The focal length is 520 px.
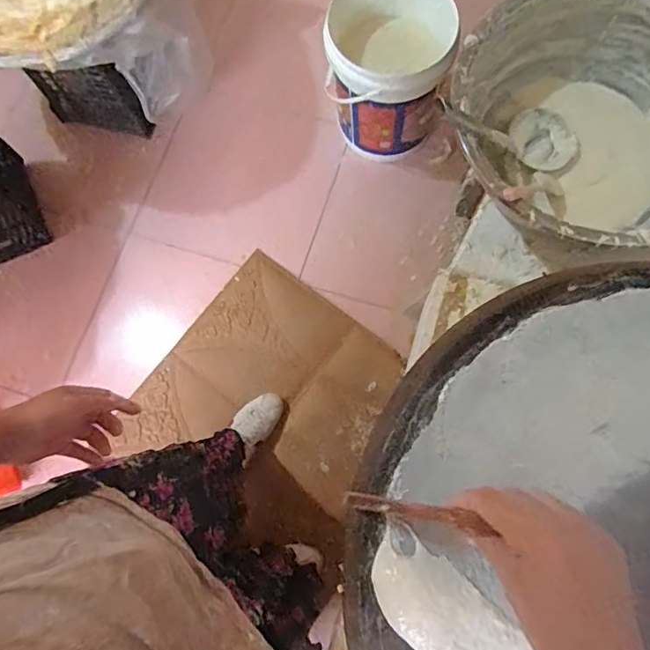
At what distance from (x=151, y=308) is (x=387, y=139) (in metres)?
0.804

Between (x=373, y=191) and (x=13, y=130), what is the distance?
1.006 metres

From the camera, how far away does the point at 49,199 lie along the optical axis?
5.091 ft

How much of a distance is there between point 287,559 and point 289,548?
25mm

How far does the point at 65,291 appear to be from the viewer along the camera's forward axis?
1448mm

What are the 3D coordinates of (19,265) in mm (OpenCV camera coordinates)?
(-832, -161, 1462)

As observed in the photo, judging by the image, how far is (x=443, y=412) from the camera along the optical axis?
44.8 centimetres

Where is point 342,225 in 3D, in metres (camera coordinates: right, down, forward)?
(0.051, -0.278, 1.461)

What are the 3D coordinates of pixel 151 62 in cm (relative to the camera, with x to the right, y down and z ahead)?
(-40.0, -60.5, 123.9)

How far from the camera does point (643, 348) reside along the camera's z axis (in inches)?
17.60

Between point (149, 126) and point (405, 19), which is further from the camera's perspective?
point (149, 126)

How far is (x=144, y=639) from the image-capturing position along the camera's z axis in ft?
1.337

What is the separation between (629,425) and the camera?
1.409 ft

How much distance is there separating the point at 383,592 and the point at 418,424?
138mm

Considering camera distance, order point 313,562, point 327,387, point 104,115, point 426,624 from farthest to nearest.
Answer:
point 104,115
point 327,387
point 313,562
point 426,624

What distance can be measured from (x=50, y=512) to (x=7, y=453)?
7.9 centimetres

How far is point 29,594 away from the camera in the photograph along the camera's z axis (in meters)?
0.374

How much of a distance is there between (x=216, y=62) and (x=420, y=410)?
1.307m

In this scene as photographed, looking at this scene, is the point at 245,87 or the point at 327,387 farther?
the point at 245,87

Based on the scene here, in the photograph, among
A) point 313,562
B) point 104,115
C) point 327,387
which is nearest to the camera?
point 313,562

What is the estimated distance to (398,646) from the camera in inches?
16.01

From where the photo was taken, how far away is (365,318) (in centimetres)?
135.6

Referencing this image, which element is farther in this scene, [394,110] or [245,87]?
[245,87]
